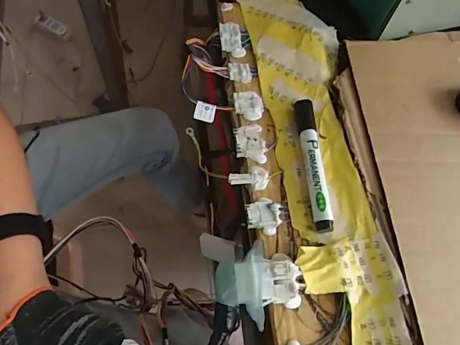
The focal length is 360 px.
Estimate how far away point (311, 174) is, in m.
0.331
